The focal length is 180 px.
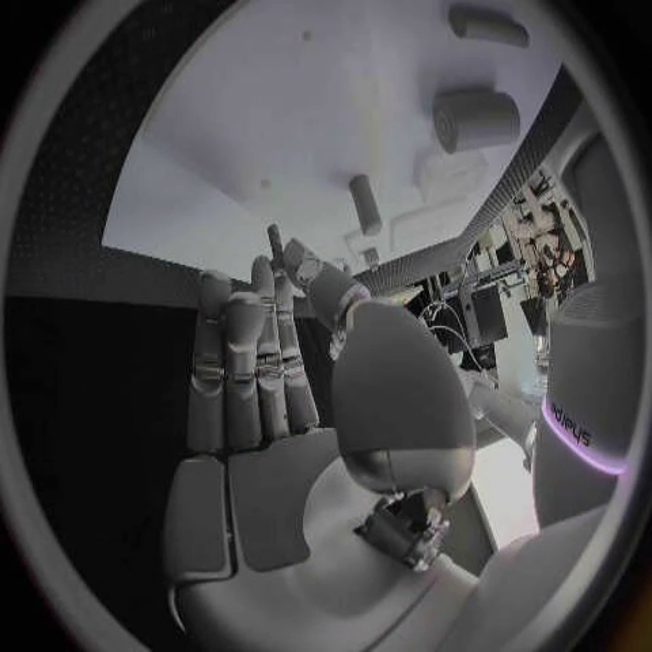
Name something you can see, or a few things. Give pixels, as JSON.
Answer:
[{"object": "thin dark peg", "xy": [277, 245]}]

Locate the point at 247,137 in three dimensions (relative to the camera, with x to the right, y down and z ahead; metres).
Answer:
(-0.040, -0.082, 0.074)

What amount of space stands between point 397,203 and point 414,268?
0.342 metres

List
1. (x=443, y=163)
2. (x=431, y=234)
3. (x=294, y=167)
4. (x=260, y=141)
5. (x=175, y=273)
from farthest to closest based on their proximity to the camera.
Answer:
1. (x=431, y=234)
2. (x=175, y=273)
3. (x=443, y=163)
4. (x=294, y=167)
5. (x=260, y=141)

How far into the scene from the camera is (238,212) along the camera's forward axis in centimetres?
13.6

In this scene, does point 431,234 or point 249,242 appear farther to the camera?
point 431,234

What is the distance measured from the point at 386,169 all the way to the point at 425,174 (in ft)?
0.148

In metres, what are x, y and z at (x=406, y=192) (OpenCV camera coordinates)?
(0.092, -0.115, 0.164)

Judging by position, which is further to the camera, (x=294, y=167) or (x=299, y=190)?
(x=299, y=190)

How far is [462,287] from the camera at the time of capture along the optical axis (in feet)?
3.161

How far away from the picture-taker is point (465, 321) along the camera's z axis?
967 millimetres

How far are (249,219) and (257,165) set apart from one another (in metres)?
0.062

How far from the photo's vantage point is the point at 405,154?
117mm

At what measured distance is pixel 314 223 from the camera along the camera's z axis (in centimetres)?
18.1

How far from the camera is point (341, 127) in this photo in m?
0.085

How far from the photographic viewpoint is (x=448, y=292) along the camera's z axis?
101.5 centimetres

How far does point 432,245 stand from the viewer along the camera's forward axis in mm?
326

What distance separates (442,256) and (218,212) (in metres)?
0.508
